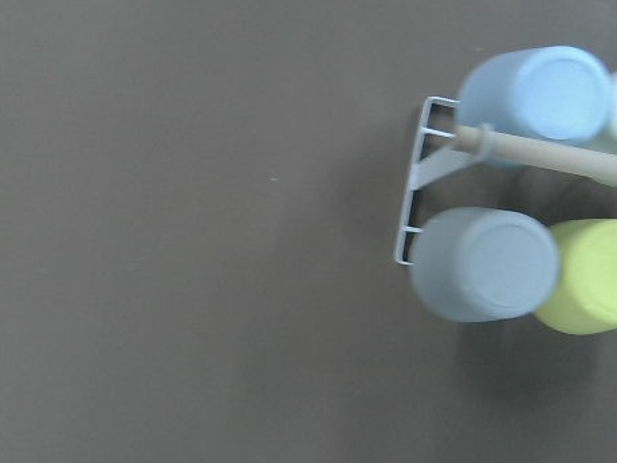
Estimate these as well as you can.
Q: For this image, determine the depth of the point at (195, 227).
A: 0.487 meters
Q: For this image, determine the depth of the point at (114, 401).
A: 0.477 meters
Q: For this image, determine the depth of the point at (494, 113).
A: 0.337 meters
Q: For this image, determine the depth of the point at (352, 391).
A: 0.482 meters
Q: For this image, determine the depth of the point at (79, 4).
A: 0.492 meters
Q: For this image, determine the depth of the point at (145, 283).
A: 0.482 meters
